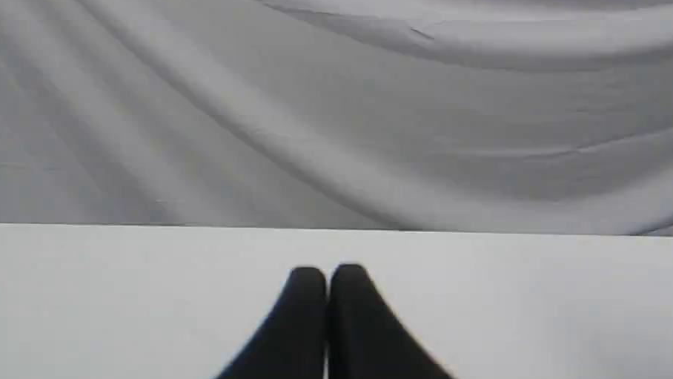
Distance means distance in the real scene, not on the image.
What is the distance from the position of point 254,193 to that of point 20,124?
1.453 ft

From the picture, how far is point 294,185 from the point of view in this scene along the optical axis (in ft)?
4.297

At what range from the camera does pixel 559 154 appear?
1361 mm

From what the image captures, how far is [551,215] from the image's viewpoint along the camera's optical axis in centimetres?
144.5

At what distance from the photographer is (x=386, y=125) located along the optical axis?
4.122 feet

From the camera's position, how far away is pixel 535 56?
3.934ft

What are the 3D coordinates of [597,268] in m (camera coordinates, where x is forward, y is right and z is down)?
(0.677, 0.258, 0.077)

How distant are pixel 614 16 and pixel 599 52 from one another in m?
0.067

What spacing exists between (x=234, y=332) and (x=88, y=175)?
2.630 feet

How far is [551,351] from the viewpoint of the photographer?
1.793 feet

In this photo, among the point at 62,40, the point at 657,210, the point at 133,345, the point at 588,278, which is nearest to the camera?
the point at 133,345

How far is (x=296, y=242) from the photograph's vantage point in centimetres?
71.0

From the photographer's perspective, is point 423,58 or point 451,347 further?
point 423,58

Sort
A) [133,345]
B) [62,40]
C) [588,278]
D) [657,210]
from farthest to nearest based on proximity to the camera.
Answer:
[657,210], [62,40], [588,278], [133,345]

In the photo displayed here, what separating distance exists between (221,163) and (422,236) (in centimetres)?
62.9

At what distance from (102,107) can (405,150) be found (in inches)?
22.54

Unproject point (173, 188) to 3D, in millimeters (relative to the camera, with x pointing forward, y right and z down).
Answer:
(1278, -314, -3)

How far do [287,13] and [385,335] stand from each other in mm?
1103

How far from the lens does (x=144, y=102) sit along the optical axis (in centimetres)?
120.8

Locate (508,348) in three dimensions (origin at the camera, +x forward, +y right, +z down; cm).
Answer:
(54.7, 13.7, 12.6)

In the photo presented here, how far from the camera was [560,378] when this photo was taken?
1.688 feet
